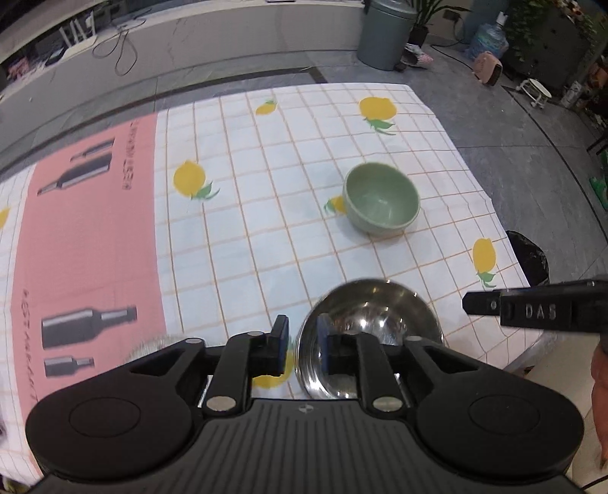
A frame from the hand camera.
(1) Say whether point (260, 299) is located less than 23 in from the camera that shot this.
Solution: Yes.
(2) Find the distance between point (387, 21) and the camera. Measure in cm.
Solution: 100.2 cm.
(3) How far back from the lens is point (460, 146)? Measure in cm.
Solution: 108.1 cm.
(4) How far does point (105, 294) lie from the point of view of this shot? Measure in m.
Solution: 0.295 m.
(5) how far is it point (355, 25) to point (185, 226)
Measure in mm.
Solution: 1536 mm.
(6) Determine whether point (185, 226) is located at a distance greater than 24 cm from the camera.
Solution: Yes.
